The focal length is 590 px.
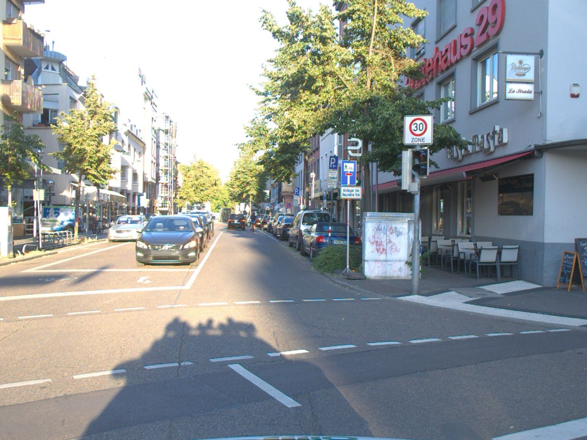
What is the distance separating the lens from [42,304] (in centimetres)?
990

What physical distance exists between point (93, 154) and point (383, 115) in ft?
68.4

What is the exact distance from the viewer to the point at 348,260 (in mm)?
16419

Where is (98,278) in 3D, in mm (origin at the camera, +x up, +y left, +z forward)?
(-1315, 4647, 13979)

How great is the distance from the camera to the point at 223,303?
33.0 ft

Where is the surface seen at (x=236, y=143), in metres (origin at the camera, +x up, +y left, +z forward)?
(4.04, 3.14, 32.57)

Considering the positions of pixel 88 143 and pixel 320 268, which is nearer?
pixel 320 268

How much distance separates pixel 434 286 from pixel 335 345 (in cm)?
684

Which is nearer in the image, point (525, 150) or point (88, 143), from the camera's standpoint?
point (525, 150)

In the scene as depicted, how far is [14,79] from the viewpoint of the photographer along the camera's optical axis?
1308 inches

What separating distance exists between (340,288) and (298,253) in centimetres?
1061

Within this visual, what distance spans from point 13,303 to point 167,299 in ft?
8.42

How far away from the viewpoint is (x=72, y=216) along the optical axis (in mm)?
38362

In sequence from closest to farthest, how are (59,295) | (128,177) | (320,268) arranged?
(59,295)
(320,268)
(128,177)

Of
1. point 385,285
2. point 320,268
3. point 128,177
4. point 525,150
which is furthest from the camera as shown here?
point 128,177

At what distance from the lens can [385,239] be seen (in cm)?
1540

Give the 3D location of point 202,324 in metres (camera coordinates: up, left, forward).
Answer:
(-1.38, 1.26, 8.17)

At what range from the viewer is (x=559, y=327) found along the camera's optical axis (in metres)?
8.85

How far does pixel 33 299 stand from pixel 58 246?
1678 cm

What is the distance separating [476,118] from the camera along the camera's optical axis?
60.5 feet

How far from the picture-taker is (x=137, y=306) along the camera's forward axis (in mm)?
9615

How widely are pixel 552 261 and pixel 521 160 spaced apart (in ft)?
9.03

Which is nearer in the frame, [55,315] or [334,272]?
[55,315]
